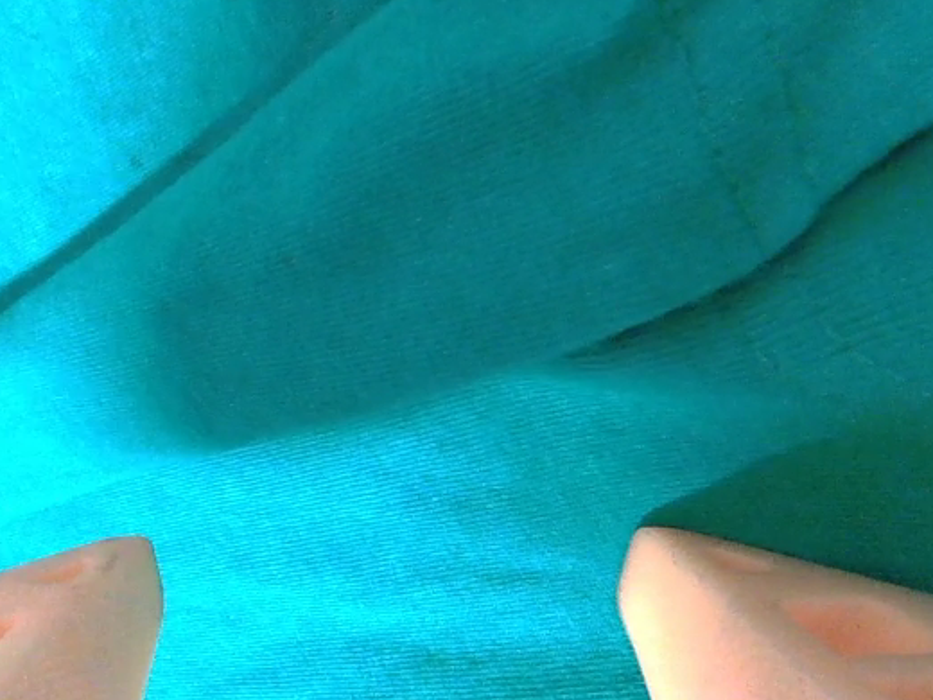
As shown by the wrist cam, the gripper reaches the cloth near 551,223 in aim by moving up.
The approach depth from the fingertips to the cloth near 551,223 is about 0.4 inches.
